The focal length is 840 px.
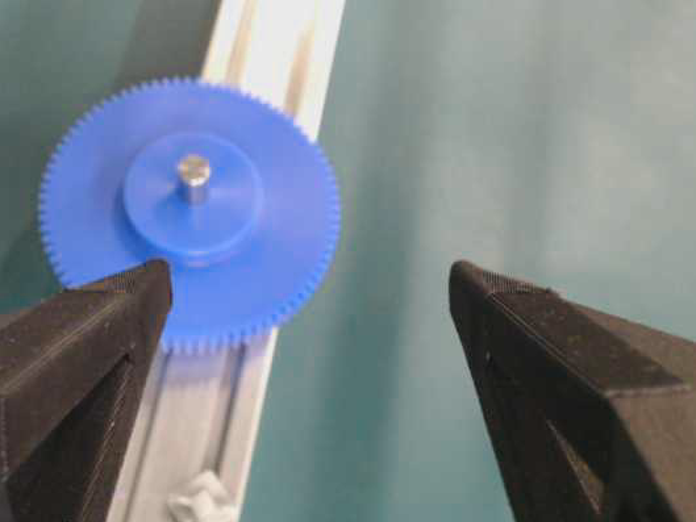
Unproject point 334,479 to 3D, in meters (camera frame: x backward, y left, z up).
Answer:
(-0.354, 0.006, -0.092)

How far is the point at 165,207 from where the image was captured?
0.34 meters

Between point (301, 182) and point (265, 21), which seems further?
point (265, 21)

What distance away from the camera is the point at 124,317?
13.3 centimetres

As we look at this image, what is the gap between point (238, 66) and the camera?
1.366 feet

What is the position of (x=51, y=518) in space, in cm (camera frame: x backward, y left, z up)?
(-12.2, 4.3, -3.8)

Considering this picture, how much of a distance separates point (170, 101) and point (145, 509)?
17.4cm

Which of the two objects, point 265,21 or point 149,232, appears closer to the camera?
point 149,232

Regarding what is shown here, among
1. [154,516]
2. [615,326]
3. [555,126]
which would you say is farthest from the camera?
[555,126]

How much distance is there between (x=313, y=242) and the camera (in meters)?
0.36

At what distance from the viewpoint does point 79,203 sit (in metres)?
0.35

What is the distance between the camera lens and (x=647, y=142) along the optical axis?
1.580ft

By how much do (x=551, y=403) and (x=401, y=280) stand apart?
0.29 m

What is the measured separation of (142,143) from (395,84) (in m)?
0.17

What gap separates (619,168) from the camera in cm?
46.8

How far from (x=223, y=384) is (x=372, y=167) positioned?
0.487 feet

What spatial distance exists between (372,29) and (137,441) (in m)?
0.28

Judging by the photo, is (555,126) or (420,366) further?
(555,126)

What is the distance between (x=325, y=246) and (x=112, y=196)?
9.2cm

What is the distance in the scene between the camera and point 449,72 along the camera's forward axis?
0.48 metres

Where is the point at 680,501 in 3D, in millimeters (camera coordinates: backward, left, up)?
(-90, -36, -26)

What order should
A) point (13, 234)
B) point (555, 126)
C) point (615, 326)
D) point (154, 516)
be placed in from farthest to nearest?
point (555, 126) → point (13, 234) → point (154, 516) → point (615, 326)

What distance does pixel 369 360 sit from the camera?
38.4 cm
